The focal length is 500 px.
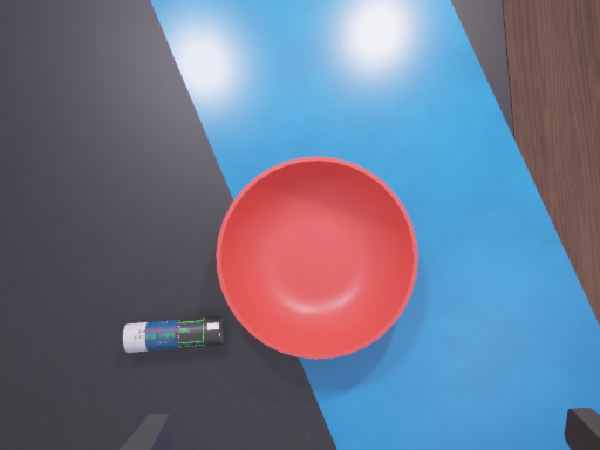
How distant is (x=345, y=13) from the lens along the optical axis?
1.343 ft

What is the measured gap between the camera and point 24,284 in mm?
385

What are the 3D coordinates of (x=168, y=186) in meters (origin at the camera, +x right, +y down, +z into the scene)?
(-0.104, -0.030, 0.394)

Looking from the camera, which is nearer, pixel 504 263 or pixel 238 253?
pixel 238 253

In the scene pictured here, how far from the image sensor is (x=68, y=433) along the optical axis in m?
0.38

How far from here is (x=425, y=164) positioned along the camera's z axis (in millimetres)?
401

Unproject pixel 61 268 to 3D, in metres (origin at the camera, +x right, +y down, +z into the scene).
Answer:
(-0.184, 0.034, 0.387)

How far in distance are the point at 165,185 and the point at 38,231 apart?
0.341ft

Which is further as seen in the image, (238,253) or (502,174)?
(502,174)

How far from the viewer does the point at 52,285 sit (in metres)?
0.39

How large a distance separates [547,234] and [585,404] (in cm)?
13.4

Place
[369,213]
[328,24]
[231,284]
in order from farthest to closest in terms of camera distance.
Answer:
[328,24]
[369,213]
[231,284]

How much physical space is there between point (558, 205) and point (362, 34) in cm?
88.8

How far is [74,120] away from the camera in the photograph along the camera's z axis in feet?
1.30

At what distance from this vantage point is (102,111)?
0.40 metres

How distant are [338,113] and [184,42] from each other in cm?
13.6

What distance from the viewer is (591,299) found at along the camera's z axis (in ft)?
3.62
